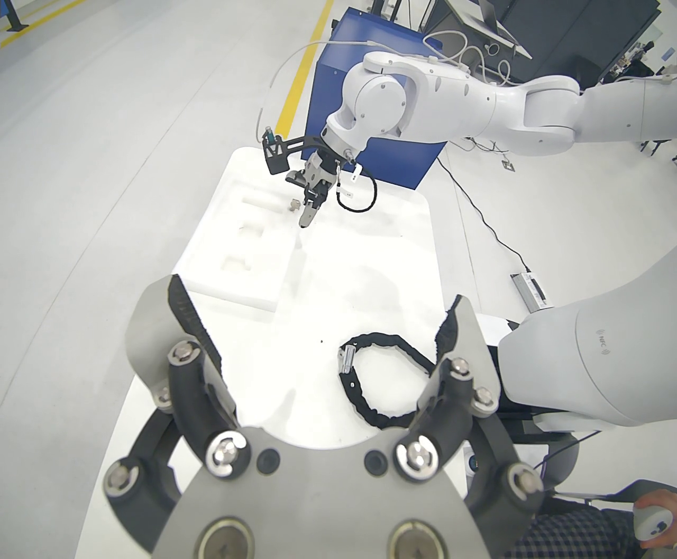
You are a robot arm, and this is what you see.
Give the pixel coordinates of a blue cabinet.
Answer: 402,162
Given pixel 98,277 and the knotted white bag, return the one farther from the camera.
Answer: not in view
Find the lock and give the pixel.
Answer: 380,371
